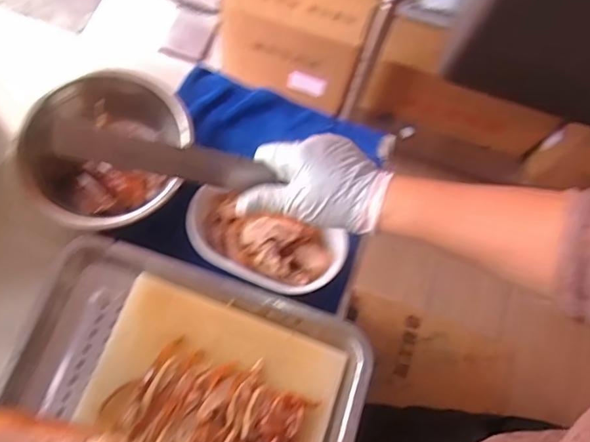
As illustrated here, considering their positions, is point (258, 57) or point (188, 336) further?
point (258, 57)

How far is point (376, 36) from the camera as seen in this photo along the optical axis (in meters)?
1.216

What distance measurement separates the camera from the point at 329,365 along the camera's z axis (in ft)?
1.670

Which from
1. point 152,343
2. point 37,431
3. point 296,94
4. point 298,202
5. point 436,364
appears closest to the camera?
point 37,431

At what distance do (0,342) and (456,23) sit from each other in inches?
38.53

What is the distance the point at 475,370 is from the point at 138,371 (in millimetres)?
1064

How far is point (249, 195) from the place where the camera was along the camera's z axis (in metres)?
0.451

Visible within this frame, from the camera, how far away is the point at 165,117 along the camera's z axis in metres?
0.590

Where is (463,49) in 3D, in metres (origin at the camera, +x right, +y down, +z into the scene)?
(0.257, -0.265, 0.803)

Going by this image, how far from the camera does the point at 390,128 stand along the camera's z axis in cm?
146.5

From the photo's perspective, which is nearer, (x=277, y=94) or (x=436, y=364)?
(x=277, y=94)

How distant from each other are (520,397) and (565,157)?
607 mm

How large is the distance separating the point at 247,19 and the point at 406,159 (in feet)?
1.988

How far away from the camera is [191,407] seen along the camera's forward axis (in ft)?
1.490

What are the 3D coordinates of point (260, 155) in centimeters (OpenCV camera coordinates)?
(-3.3, -6.0, 45.7)

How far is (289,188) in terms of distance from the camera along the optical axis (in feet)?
1.469

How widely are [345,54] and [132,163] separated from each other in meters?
0.985

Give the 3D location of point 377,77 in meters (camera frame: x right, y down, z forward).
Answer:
(0.211, -0.378, 1.343)

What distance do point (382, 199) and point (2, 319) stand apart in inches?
16.06

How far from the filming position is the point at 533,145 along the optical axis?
1.364m

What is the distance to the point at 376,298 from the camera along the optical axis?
1.367 meters

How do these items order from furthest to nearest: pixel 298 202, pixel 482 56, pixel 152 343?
pixel 482 56
pixel 152 343
pixel 298 202

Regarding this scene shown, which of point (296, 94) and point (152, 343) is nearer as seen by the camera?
point (152, 343)
